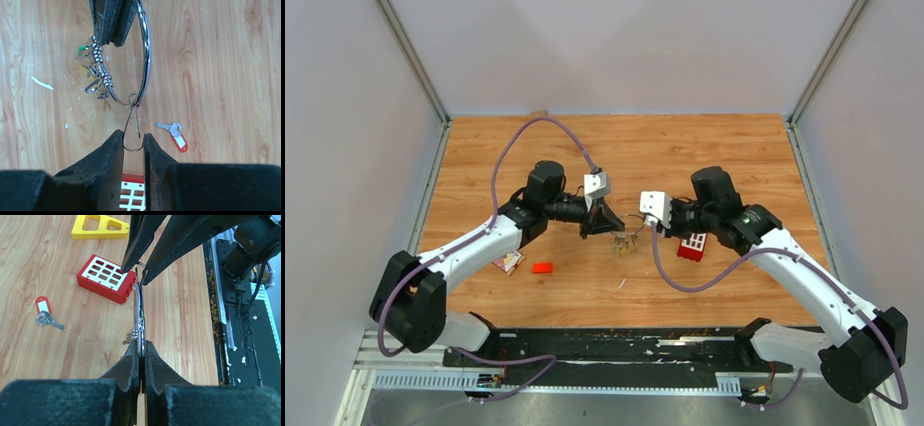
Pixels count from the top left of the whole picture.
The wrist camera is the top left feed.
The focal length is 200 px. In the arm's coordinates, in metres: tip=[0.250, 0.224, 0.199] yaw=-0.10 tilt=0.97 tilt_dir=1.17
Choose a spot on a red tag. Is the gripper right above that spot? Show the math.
Red tag: at (180, 142)
Going straight down, the gripper lands at: (92, 125)
Error right in the picture ≈ 0.161 m
Error up in the picture ≈ -0.033 m
Picture right, in the arm's axes = (cos(yaw), sin(yaw)) = (cos(-0.10), sin(-0.10)) = (0.995, -0.100)
Picture up, in the arm's axes = (-sin(yaw), cos(yaw)) = (0.100, 0.995)
Move = error right × picture right + error up × picture up = 0.161 × (0.995, -0.100) + (-0.033) × (0.100, 0.995) = (0.157, -0.049) m
New position = tip + move = (0.250, 0.224) + (0.157, -0.049) = (0.407, 0.175) m
Distance to move = √(0.157² + (-0.049)²) = 0.164 m
Lined up (within 0.02 m)? 0.164 ≥ 0.02, so no
